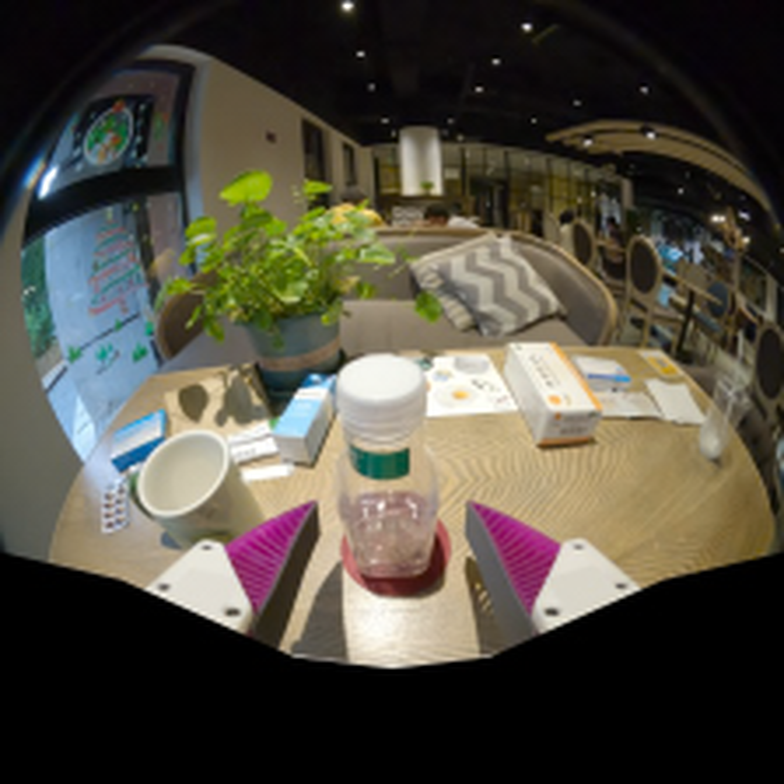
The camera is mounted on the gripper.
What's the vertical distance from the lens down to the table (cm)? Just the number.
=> 23.5
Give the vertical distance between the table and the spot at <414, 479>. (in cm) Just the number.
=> 11.1
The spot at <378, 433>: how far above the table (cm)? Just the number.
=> 14.8
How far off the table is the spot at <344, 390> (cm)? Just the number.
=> 16.4
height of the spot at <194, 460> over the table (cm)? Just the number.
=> 7.9
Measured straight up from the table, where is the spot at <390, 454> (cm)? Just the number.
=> 13.4
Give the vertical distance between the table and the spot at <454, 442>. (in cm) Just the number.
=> 0.0
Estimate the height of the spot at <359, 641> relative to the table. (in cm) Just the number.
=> 0.0
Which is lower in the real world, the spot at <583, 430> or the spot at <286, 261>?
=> spot at <583, 430>
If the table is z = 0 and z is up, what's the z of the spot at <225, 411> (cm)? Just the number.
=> 1.9
